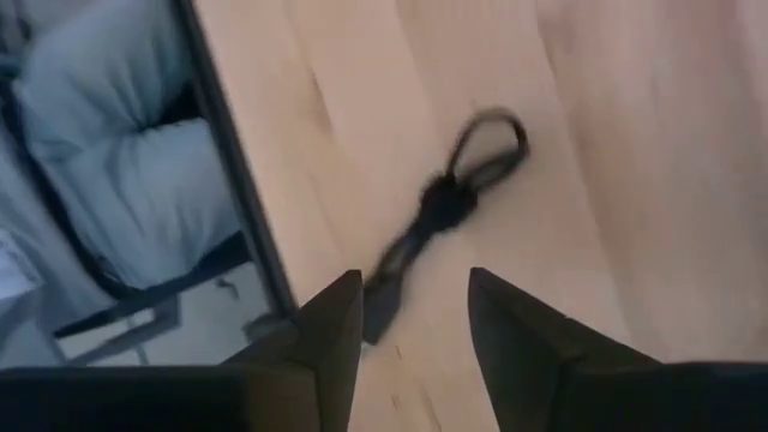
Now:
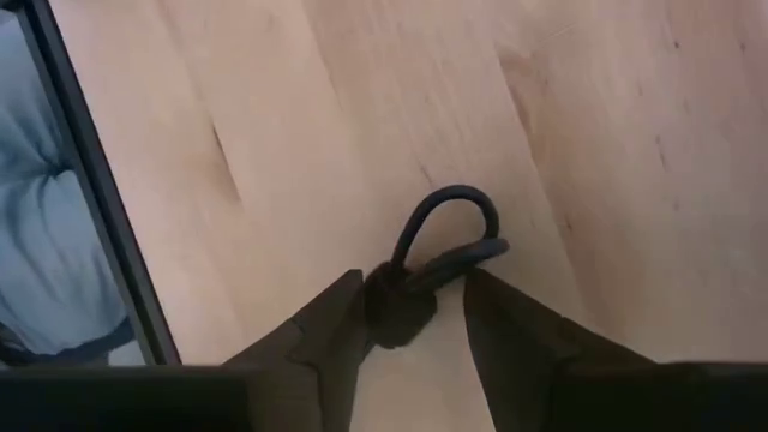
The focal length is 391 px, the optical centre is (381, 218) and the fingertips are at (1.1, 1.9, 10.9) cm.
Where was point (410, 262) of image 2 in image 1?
[462, 172]
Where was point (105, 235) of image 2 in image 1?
[227, 166]
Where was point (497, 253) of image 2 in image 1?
[525, 162]
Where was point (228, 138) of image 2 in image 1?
[326, 85]
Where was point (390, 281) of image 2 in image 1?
[448, 184]
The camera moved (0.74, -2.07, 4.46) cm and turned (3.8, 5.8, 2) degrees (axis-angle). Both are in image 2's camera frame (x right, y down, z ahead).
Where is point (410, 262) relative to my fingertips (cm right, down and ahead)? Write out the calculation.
Same point in image 1: (462, 172)
Lens distortion: small
Corrected for the turn = (462, 172) rotated by (-3.8, -5.8, -2) degrees = (420, 197)
Parallax in y = 197 - 262 = -65 px
Pixels from centre = 197 - 218 = -21 px
Depth = (focal length · move down - pixels from centre · move ahead) / parallax = (391 · (-2.07) - (-21) · 4.46) / (-65) = (-809.37 - (-93.66)) / (-65) = -715.71 / (-65) = 11.0 cm
Right of the camera = (x - centre x) · depth / focal length = (410 - 381) · 11.0 / 391 = 0.8 cm
Down from the camera = (y - centre y) · depth / focal length = (262 - 218) · 11.0 / 391 = 1.2 cm
Offset = (right, down, depth) - fingertips = (0.8, 1.2, 11.0) - (1.1, 1.9, 10.9) = (-0.3, -0.7, 0.1) cm
Between the fingers? yes
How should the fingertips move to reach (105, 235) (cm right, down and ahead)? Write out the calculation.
Same point in image 1: (227, 166)
Lens distortion: small
Corrected for the turn = (227, 166) rotated by (-3.8, -5.8, -2) degrees = (179, 197)
Parallax in x = 179 - 105 = 74 px
Pixels from centre = 179 - 381 = -202 px
Depth = (focal length · move right - pixels from centre · move ahead) / parallax = (391 · 0.74 - (-202) · 4.46) / 74 = (289.34 - (-900.92)) / 74 = 1190.26 / 74 = 16.1 cm
Right of the camera = (x - centre x) · depth / focal length = (105 - 381) · 16.1 / 391 = -11.4 cm
Down from the camera = (y - centre y) · depth / focal length = (235 - 218) · 16.1 / 391 = 0.7 cm
Offset = (right, down, depth) - fingertips = (-11.4, 0.7, 16.1) - (1.1, 1.9, 10.9) = (-12.5, -1.2, 5.2) cm
Between the fingers? no
